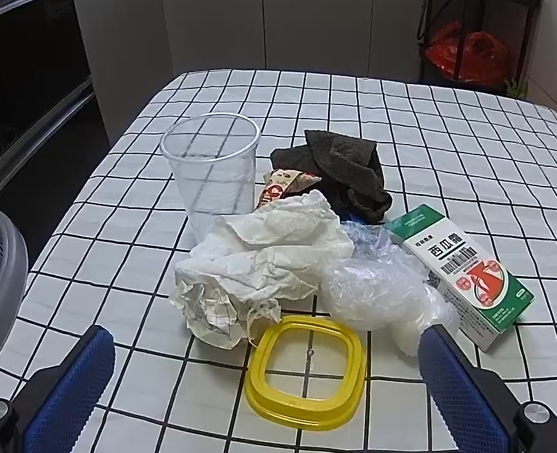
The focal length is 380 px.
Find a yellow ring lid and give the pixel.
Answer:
(307,372)

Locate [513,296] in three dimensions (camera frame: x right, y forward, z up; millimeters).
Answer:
(164, 225, -48)

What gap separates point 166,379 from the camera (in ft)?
0.718

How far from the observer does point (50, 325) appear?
245 mm

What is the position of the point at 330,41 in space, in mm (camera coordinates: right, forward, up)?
(177, 1154, 617)

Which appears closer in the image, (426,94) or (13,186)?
(426,94)

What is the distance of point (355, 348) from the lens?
0.214 m

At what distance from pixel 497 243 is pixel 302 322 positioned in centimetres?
19.7

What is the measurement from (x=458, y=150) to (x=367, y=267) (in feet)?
0.895

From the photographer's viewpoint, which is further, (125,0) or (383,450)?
(125,0)

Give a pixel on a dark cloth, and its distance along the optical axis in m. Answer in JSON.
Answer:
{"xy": [341, 166], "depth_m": 0.294}

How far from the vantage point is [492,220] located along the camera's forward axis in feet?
1.054

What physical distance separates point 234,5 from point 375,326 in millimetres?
1209

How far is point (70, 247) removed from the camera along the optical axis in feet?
1.000

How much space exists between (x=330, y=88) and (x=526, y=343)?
431mm

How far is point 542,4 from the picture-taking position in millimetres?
627

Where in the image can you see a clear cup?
(214, 170)

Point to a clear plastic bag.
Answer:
(379, 290)

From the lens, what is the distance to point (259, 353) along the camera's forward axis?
214 millimetres

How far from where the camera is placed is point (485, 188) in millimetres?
357

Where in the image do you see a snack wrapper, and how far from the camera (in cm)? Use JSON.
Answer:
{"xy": [283, 185], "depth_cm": 27.2}

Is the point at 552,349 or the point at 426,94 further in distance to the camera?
the point at 426,94
